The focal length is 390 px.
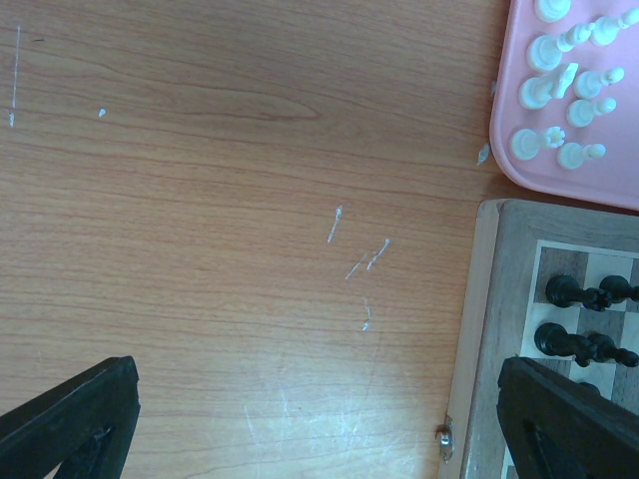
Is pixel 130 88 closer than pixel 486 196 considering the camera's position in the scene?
Yes

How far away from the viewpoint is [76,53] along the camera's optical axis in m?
0.187

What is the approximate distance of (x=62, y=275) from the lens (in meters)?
0.192

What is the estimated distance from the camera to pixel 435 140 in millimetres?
221

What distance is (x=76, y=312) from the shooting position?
0.636 feet

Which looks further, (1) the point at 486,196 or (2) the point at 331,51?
(1) the point at 486,196

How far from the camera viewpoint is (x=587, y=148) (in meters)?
0.214

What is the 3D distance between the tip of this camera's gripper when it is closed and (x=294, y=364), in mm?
125

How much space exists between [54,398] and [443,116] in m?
0.217

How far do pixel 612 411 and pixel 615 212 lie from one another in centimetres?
22.0

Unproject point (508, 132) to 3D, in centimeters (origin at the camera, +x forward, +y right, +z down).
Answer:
(22.2, 11.1, -6.3)

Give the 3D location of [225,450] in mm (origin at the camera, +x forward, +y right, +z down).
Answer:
(211, -49, 114)

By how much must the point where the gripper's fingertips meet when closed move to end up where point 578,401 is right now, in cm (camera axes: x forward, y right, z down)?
(-2.7, 4.6, -0.6)

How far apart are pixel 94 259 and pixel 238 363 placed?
0.297 ft

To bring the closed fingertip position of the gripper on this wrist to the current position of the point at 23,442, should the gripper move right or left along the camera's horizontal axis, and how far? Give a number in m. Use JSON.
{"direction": "left", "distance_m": 0.046}

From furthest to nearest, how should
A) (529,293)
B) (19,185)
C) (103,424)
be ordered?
(529,293) > (19,185) > (103,424)

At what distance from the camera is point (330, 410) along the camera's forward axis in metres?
0.220

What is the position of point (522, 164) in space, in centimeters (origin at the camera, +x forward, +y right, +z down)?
(22.4, 11.9, -4.5)

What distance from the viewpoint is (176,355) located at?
204mm

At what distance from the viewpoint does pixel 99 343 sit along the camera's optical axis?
19.7 centimetres

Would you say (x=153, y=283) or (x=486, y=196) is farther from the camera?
(x=486, y=196)

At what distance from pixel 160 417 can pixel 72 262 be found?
0.092m

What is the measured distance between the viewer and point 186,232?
201 millimetres

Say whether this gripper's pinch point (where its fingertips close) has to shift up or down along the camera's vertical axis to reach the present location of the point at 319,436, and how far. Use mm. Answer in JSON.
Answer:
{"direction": "down", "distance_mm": 76}

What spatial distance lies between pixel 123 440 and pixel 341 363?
14.6 cm

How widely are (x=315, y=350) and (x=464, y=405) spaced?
0.293 ft

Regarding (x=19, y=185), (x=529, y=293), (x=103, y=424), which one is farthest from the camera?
(x=529, y=293)
